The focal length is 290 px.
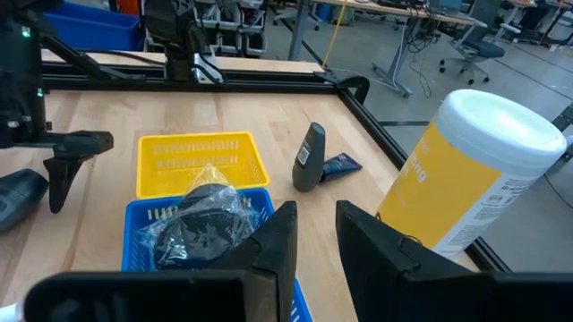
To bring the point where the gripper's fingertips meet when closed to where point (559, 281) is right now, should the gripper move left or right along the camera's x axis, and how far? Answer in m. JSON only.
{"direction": "right", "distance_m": 0.022}

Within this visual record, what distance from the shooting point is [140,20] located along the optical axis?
2.09 m

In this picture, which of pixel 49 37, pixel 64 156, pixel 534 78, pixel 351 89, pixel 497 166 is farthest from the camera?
pixel 534 78

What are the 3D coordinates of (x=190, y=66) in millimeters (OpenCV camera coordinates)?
(-193, -193, 576)

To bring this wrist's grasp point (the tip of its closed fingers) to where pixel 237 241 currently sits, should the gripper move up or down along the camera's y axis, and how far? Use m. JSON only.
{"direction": "down", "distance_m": 0.060}

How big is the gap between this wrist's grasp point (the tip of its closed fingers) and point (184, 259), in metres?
0.21

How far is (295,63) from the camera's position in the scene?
2.624 feet

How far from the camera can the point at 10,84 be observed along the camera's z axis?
0.28 m

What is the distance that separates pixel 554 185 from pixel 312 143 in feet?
9.23

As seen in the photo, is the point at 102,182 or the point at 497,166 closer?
the point at 497,166

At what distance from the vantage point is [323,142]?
0.39m

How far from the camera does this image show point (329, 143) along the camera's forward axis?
1.827 feet

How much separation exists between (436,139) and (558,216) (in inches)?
95.63

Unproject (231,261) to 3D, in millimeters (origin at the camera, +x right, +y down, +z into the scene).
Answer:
(-12, 21, 62)

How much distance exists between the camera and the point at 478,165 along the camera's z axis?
250mm

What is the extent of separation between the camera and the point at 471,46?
3442 millimetres

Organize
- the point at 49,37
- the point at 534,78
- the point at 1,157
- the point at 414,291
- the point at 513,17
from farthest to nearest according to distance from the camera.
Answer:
the point at 513,17
the point at 534,78
the point at 49,37
the point at 1,157
the point at 414,291

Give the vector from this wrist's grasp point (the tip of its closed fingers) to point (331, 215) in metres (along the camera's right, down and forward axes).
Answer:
(0.054, 0.057, 0.311)

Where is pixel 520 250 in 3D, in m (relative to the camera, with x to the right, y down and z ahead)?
(1.350, 0.507, 1.657)

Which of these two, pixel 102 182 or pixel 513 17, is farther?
pixel 513 17

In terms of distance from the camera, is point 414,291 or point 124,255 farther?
point 124,255

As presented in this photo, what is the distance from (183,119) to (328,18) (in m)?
4.73

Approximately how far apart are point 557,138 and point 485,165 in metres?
0.07

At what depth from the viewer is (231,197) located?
0.30 m

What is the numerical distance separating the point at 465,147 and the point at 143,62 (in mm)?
653

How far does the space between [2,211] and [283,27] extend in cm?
399.5

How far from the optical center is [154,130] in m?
0.48
